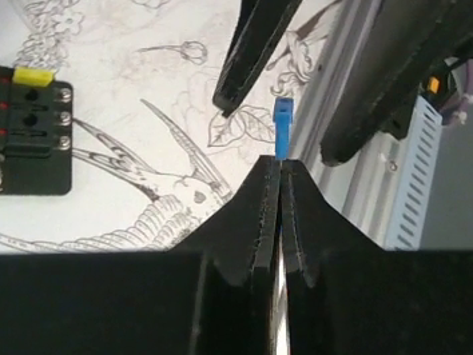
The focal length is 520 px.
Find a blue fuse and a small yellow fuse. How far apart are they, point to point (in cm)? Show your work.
Blue fuse: pixel (283, 104), depth ≈ 14.2 cm
Small yellow fuse: pixel (26, 76), depth ≈ 28.7 cm
Difference in the image plane ≈ 14.4 cm
Depth difference = 28.7 - 14.2 = 14.5 cm
Distance = √(difference in the image plane² + depth difference²) = √(14.4² + 14.5²) = 20.4 cm
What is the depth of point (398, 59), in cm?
12.7
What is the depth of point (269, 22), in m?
0.124
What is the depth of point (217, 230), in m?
0.090
